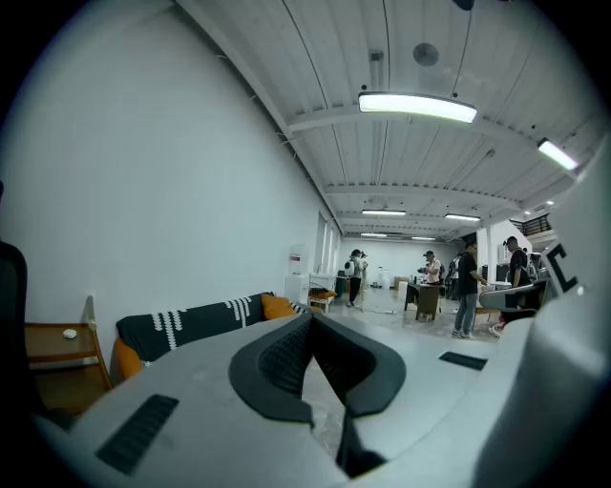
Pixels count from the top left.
Identify the one closer to the camera: the spot at (242,201) or the spot at (389,227). Tell me briefly. -> Closer: the spot at (242,201)
Tell me the distance between the spot at (343,142) and the spot at (242,201). Tell me briefly. -> roughly 1.71 m
Check whether the distance from the camera to the spot at (211,192) is below 0.44 m. -> nope
how far is the spot at (326,283) from the spot at (389,227) in real life
Tell me briefly. -> About 3.50 m apart.
From the spot at (211,192), how far is the spot at (385,214)? Tell me briefly. -> It's about 4.74 m.
the camera and the spot at (326,283) less than 5 m apart? -> yep
